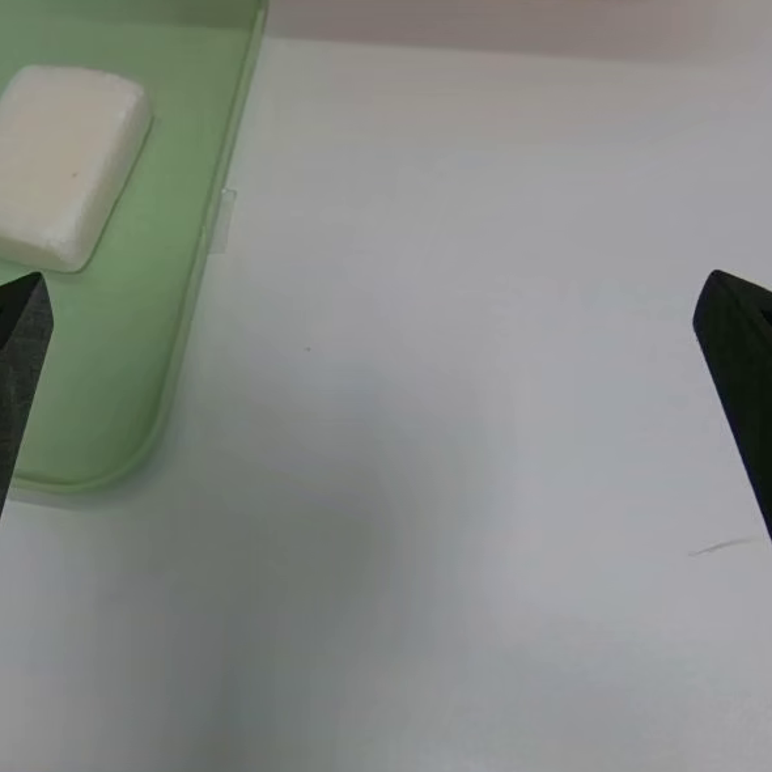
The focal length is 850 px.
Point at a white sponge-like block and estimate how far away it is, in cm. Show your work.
Location: (60, 139)
Edge pixels: (5, 257), (91, 69)
Span in the image = sqrt((91 - 5)**2 + (257 - 69)**2) = 207 px
Real span ~ 8.8 cm
Distance from the camera = focal length * real span / span in the image = 850 * 8.8 / 207 = 36.1 cm
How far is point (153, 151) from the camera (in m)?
0.372
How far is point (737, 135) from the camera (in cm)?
35.0
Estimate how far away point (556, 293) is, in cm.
32.9
